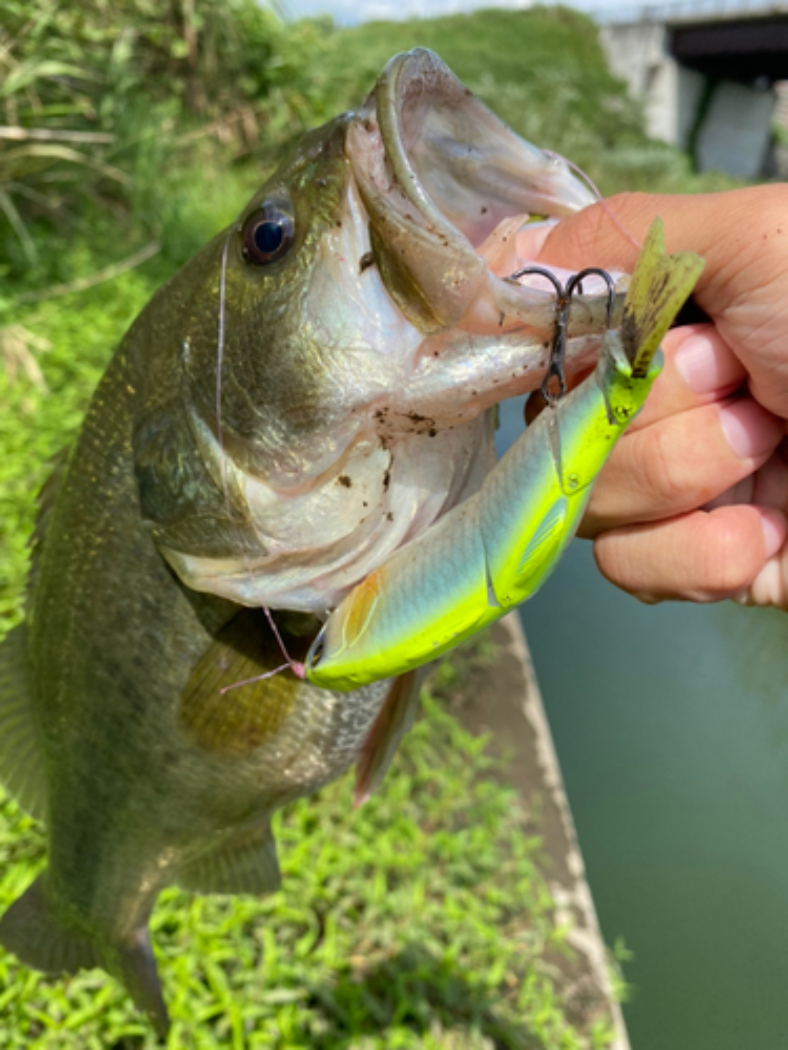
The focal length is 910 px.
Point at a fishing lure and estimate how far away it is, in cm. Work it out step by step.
Position in the image: (507, 502)
Endpoints: (356, 687), (700, 259)
Apparent size = √((700 - 356)² + (687 - 259)²) = 549 px
Actual size ≈ 11.0 cm
Distance = focal length × actual size / apparent size = 910 × 11.0 / 549 = 18.2 cm
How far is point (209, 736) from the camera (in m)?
0.27
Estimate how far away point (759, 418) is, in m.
0.23
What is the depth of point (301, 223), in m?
0.21
